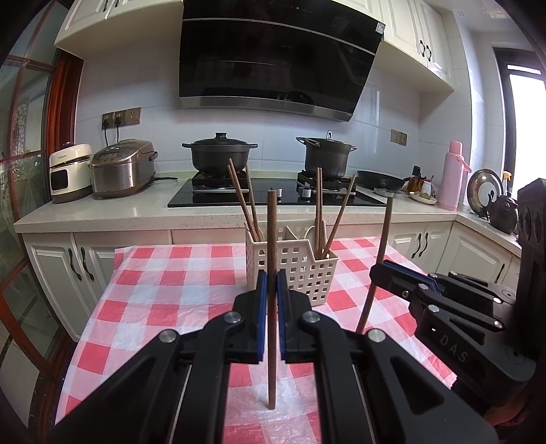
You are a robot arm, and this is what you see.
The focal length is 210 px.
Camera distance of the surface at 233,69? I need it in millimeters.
I'd estimate 731 millimeters.
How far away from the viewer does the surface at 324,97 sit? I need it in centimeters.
That's 90.7 centimeters.
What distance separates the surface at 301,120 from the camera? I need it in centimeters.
It's roughly 106.9 centimeters from the lens.
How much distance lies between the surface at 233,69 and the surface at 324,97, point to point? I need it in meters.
It's about 0.471 meters.
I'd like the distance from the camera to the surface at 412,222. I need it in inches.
It's roughly 30.2 inches from the lens.
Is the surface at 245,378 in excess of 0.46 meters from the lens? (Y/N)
N
